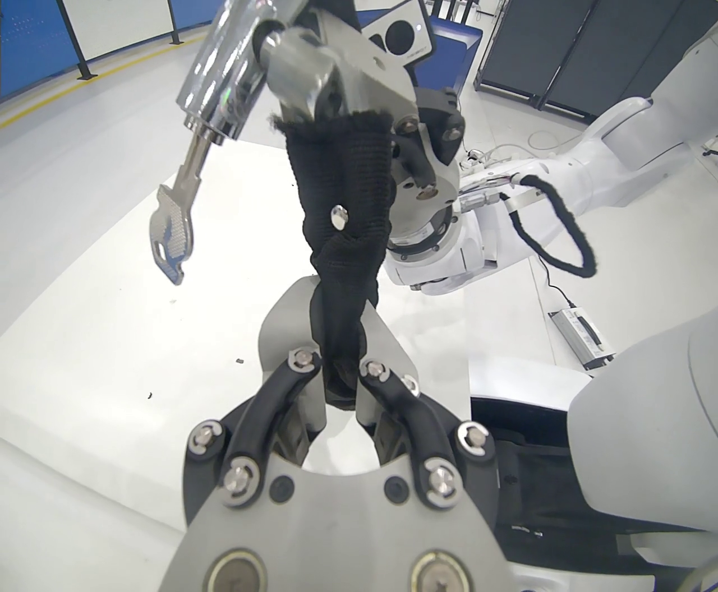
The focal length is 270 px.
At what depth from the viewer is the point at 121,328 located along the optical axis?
0.334 metres

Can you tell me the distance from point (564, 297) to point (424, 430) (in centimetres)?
170.4

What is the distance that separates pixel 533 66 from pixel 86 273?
446.4cm

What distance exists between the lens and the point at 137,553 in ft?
0.693

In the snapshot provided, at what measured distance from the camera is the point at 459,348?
37.9 centimetres

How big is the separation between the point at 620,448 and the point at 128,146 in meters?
2.493

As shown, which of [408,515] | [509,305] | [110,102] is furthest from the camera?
[110,102]

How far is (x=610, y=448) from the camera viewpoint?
0.267 m

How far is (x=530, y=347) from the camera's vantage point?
1.136 meters

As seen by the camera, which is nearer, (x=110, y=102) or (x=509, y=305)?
(x=509, y=305)

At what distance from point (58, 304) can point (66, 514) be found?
0.266 metres

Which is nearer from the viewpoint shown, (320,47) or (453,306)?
(320,47)

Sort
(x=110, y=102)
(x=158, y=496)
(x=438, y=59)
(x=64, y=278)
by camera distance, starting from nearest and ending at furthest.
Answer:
1. (x=158, y=496)
2. (x=64, y=278)
3. (x=438, y=59)
4. (x=110, y=102)

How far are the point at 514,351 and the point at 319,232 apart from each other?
4.193 ft

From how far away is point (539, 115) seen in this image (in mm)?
3015

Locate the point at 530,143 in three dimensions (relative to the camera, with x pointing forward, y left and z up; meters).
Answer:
(2.513, -1.833, 1.532)

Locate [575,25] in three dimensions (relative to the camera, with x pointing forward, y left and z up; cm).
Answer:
(242.9, -244.5, 289.4)

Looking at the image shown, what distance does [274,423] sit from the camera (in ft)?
0.237

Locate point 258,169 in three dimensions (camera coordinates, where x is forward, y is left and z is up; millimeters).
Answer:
(587, 188, 290)

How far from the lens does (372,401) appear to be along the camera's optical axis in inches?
3.22

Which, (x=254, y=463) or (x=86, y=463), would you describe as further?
(x=86, y=463)

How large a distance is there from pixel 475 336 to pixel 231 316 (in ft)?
3.511

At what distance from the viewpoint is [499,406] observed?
0.610 meters
